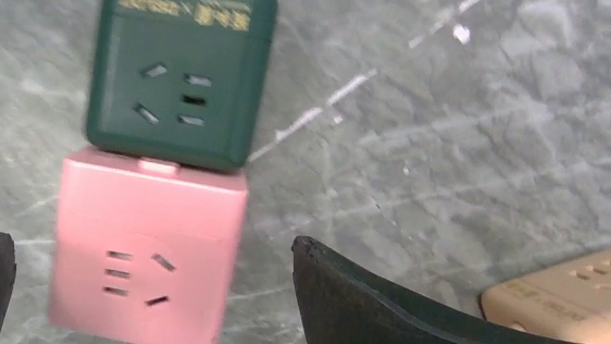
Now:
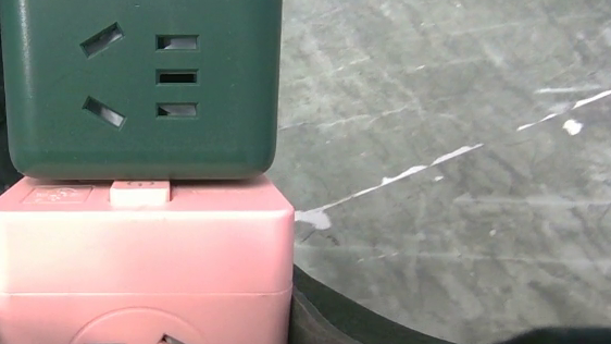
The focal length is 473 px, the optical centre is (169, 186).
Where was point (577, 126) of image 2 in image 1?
[466, 32]
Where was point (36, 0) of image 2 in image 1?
moved
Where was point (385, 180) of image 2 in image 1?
[279, 135]
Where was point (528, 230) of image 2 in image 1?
[440, 159]
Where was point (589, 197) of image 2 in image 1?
[491, 109]
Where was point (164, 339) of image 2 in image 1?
moved
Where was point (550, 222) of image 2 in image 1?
[459, 145]
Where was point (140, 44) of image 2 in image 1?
moved
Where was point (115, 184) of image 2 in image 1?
moved
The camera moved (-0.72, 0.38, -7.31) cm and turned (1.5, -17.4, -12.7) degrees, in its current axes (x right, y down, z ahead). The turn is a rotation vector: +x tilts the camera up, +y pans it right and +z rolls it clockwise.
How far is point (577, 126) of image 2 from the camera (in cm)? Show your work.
In image 1: (466, 32)
Lens distortion: too large to triangulate
Estimated depth ≈ 22.1 cm
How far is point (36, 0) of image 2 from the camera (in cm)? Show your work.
In image 1: it moved, so can't triangulate
Estimated depth ≈ 8.7 cm
